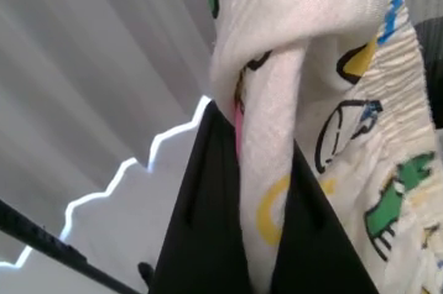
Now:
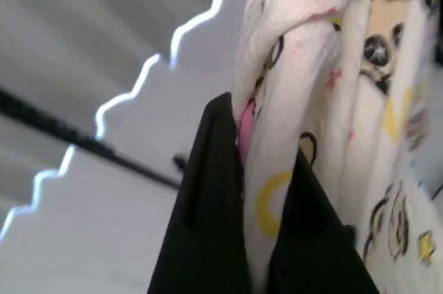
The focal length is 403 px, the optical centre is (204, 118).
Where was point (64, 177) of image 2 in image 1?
[20, 271]
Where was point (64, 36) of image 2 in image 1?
[49, 133]
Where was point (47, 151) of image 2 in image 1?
[8, 243]
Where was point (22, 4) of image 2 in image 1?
[16, 100]
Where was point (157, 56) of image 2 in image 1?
[134, 159]
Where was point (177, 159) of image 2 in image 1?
[141, 268]
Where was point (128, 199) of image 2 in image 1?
out of view
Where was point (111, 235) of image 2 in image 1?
out of view
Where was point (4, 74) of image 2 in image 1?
out of view
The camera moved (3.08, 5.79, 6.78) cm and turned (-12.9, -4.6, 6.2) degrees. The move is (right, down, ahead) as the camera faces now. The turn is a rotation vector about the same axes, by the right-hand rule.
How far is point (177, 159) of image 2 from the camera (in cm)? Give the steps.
Match in image 1: (141, 268)
Lens distortion: small
Corrected for the turn = (141, 268) rotated by (12.9, 4.6, -6.2) degrees = (187, 174)
Parallax in y = 174 - 159 = 15 px
Pixels from centre = 174 - 118 = 56 px
Depth = (focal length * move down - pixels from centre * move ahead) / parallax = (403 * 5.79 - 56 * 6.78) / 15 = (2333.37 - 379.68) / 15 = 1953.69 / 15 = 130.2 cm
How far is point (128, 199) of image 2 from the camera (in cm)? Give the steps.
Match in image 1: out of view, so can't triangulate
Depth by eye ≈ 134.6 cm
